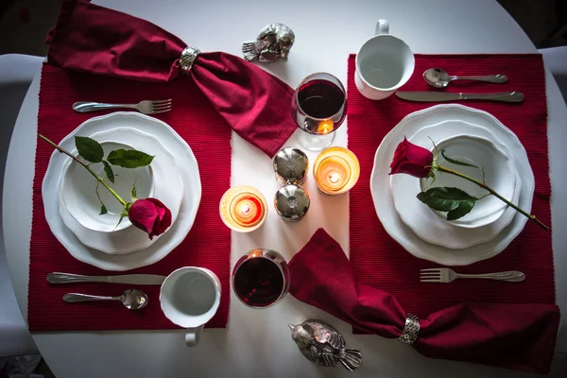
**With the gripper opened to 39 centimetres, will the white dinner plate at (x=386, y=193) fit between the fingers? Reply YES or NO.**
YES

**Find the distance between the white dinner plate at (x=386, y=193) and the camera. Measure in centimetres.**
That's 76.4 centimetres.

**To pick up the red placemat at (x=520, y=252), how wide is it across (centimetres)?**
Roughly 32.6 centimetres.

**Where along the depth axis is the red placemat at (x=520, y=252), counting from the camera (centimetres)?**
Close to 78.2 centimetres.

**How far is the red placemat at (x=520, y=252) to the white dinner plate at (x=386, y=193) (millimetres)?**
~255 millimetres

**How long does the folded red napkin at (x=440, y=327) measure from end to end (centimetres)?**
Maybe 44.4 centimetres.

